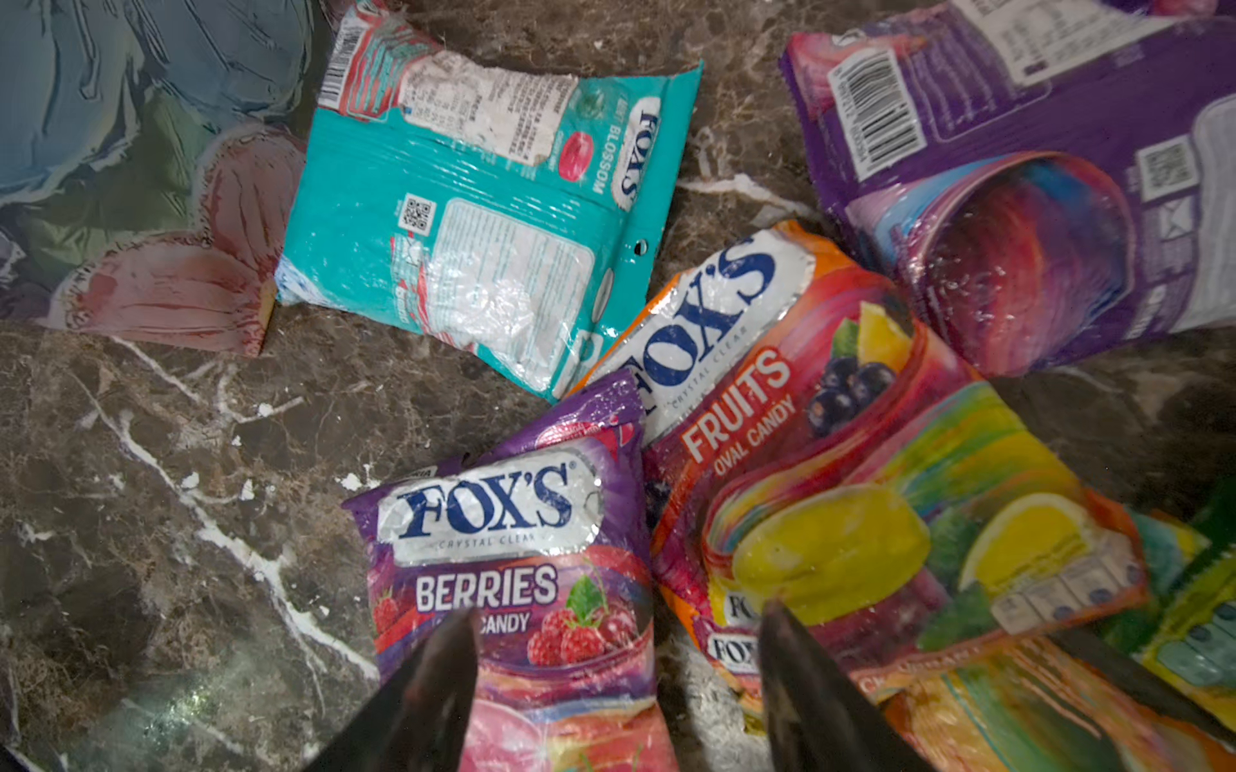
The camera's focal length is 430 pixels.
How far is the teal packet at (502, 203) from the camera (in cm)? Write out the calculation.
Actual size: about 14.2 cm
Opposite edges: (308, 156), (660, 241)
Apparent size = sqrt((660 - 308)^2 + (241 - 156)^2) = 362 px
Distance = focal length * actual size / apparent size = 430 * 14.2 / 362 = 16.9 cm
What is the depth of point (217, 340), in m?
0.202
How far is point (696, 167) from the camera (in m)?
0.183
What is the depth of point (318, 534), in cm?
21.0
